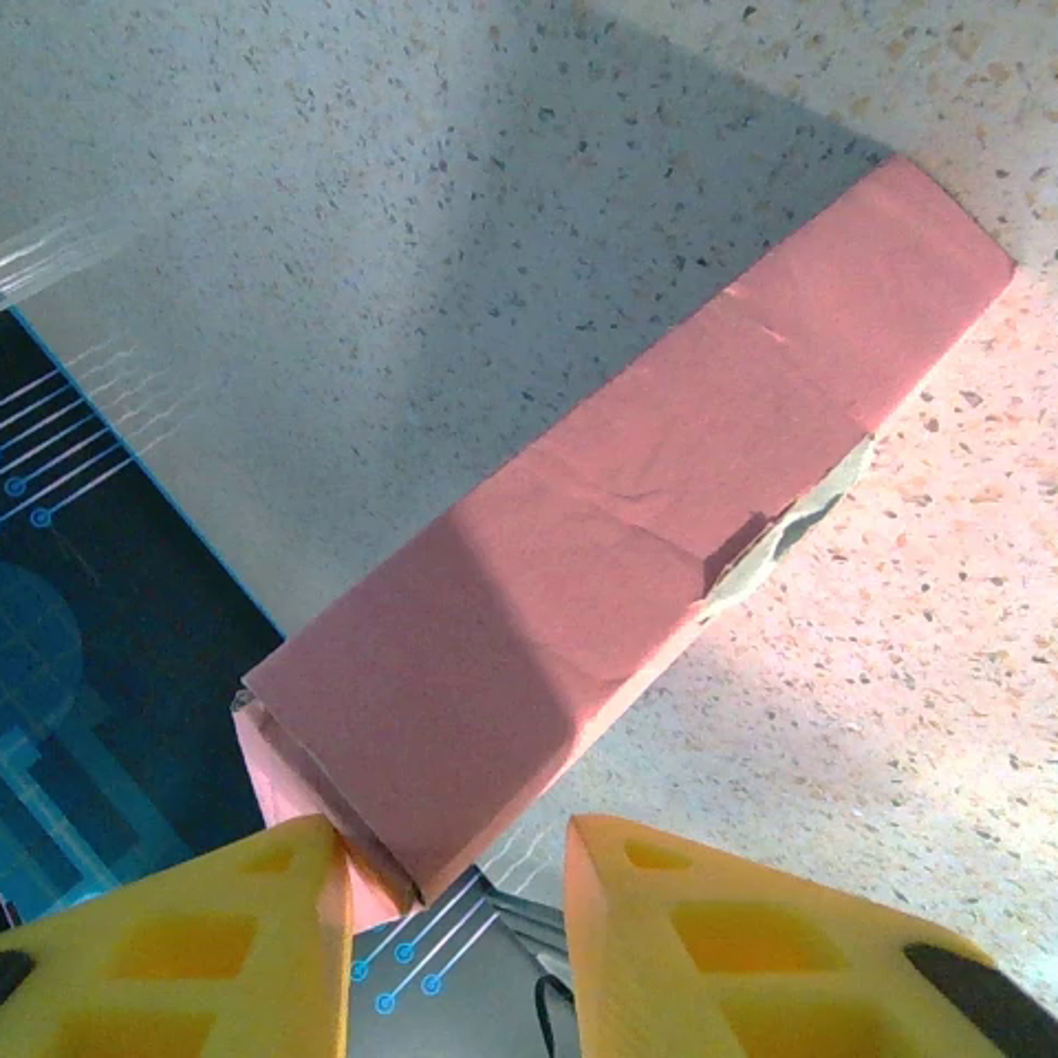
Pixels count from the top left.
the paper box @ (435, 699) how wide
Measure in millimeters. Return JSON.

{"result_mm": 29}

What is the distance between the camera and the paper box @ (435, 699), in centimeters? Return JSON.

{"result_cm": 9.0}

